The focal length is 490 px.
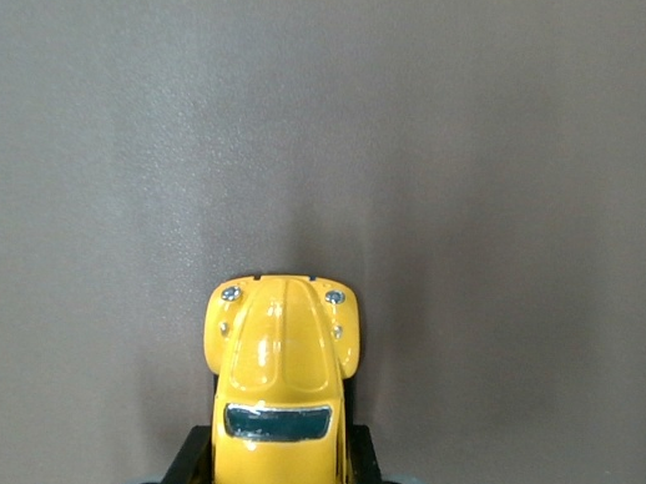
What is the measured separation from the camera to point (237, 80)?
6.11 inches

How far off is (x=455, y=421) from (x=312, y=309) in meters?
0.07

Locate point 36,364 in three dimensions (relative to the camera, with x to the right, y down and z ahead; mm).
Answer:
(-97, 42, 158)

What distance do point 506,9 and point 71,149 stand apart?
0.14 meters

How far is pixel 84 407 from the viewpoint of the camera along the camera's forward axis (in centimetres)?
15.9

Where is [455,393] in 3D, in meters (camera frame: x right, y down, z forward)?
(0.045, 0.052, 0.163)

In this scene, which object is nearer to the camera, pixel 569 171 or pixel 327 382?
pixel 327 382

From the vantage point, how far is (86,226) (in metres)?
0.16

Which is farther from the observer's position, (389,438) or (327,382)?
(389,438)

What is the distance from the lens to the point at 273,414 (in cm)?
12.8

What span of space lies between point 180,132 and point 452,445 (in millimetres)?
139

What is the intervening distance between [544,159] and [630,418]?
0.10 meters

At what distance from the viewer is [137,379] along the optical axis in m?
0.16

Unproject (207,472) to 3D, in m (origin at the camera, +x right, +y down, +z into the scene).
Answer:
(-0.035, 0.069, 0.141)

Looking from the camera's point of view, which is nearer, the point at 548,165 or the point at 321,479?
the point at 321,479

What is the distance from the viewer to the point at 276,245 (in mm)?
158

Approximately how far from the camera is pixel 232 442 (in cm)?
12.7

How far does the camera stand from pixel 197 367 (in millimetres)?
160

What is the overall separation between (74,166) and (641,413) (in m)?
0.21

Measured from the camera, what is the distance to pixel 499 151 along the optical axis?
6.26 inches
